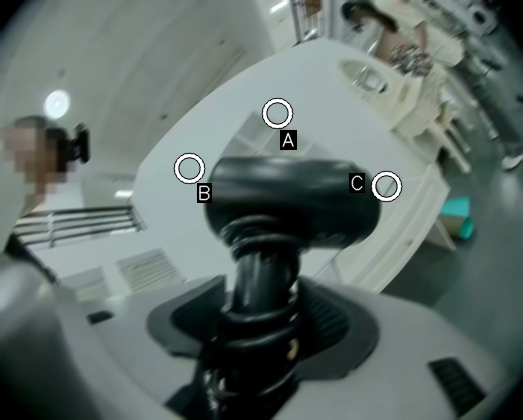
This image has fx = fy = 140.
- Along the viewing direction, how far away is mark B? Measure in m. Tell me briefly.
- 1.60 metres.
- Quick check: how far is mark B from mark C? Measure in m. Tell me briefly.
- About 1.92 metres, straight-line.
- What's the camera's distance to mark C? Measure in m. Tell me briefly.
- 0.56 metres from the camera.
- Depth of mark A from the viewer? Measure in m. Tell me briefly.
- Maybe 1.22 metres.
